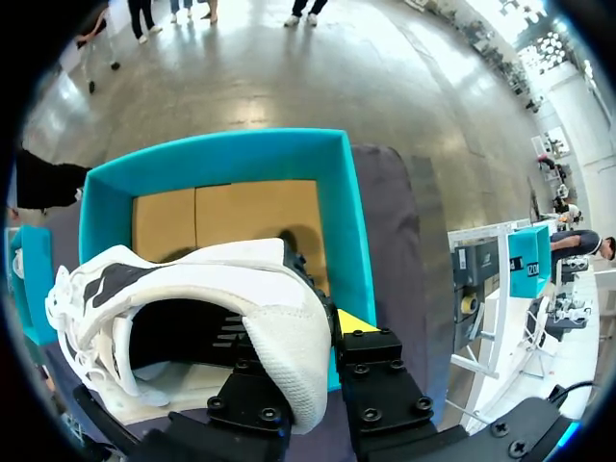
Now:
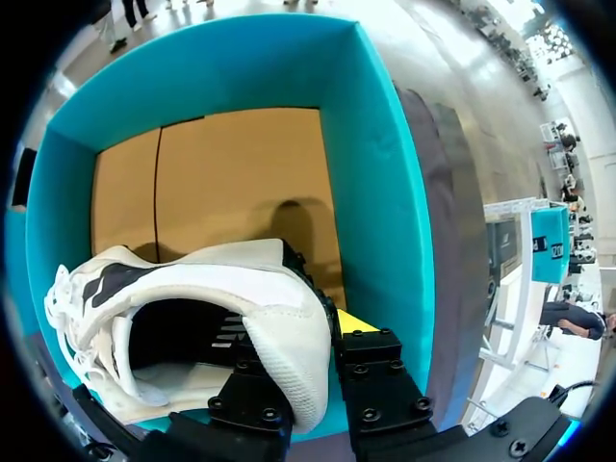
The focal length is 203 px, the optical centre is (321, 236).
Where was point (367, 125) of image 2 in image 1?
[344, 216]
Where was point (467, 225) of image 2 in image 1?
[431, 259]
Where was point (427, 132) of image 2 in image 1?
[400, 186]
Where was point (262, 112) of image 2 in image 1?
[274, 182]
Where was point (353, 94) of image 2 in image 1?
[337, 190]
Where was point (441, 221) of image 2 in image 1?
[407, 258]
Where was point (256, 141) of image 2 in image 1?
[271, 206]
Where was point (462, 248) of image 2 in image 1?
[426, 277]
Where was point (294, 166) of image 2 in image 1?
[298, 227]
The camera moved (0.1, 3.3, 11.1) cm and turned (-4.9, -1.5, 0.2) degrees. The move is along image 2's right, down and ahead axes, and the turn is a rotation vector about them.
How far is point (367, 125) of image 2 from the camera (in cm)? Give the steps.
Same point in image 1: (344, 216)
Lens distortion: too large to triangulate
Depth ~ 12.4 cm
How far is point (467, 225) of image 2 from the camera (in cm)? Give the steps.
Same point in image 1: (431, 259)
Lens distortion: too large to triangulate
Depth ~ 28.6 cm
